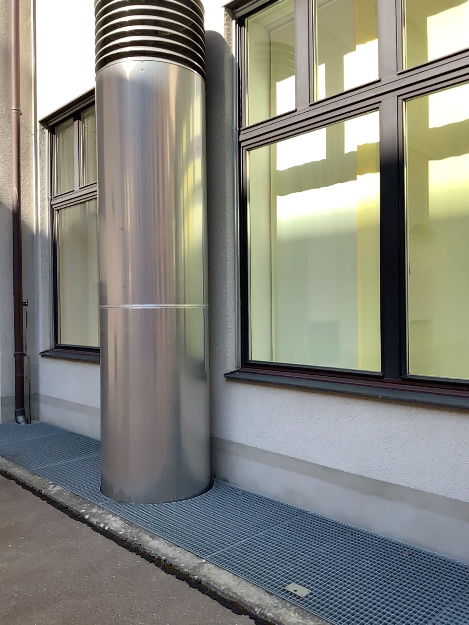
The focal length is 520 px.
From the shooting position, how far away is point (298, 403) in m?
3.51

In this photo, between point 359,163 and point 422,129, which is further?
point 359,163

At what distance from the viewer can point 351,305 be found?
384 cm

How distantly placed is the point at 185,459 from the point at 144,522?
1.76 feet

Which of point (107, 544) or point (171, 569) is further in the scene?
point (107, 544)

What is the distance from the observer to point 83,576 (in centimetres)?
264

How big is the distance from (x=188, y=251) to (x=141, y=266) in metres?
0.45

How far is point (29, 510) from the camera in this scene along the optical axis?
11.4 ft

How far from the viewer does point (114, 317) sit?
3.50 meters

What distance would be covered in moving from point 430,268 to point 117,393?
2213mm

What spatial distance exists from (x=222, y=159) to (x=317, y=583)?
2.98 meters

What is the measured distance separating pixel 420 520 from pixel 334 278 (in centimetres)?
178

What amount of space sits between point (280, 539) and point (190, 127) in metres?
2.82

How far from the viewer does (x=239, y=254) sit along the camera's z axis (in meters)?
4.04

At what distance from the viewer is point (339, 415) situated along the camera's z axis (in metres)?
3.26

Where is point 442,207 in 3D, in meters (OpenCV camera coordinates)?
(1.32, -0.66, 3.36)

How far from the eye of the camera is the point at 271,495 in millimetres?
3633

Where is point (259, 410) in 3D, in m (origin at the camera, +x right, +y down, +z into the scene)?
(0.17, 0.72, 3.77)

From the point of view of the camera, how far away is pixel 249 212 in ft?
13.6

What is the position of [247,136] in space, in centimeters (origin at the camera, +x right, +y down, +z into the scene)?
(9, -135, 405)

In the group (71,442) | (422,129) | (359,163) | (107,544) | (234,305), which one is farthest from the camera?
(71,442)

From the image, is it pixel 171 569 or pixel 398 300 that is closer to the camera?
pixel 171 569

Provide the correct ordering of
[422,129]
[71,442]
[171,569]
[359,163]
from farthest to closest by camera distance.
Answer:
[71,442] → [359,163] → [422,129] → [171,569]
